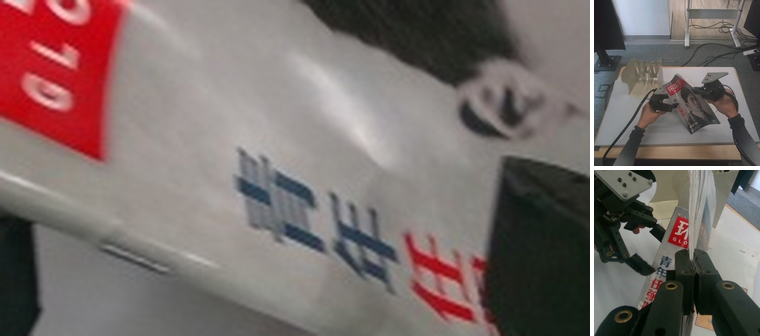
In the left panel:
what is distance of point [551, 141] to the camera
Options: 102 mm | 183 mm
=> 183 mm
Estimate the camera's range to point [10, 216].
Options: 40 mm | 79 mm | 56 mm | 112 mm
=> 79 mm
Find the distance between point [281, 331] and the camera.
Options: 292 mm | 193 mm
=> 193 mm
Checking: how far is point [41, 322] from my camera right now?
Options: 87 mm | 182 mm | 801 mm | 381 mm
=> 182 mm
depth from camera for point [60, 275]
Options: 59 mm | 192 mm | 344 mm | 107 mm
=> 192 mm
